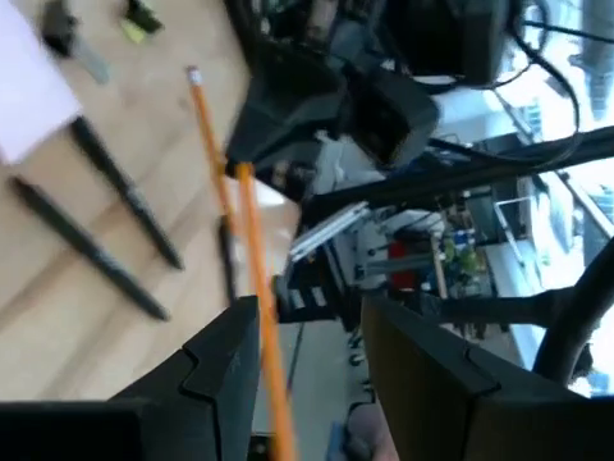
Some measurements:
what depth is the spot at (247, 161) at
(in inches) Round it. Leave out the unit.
9
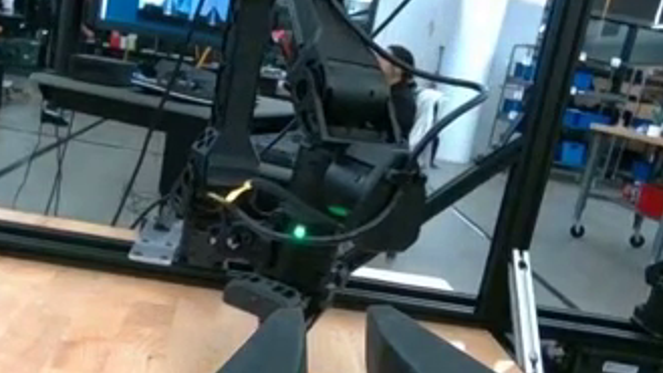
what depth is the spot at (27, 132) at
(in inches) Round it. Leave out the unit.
199
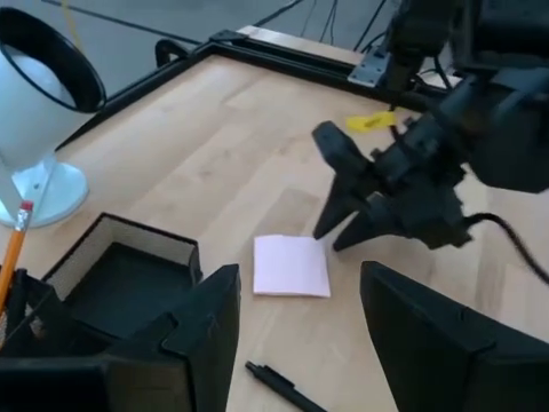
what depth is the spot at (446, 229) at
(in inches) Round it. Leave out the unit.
12
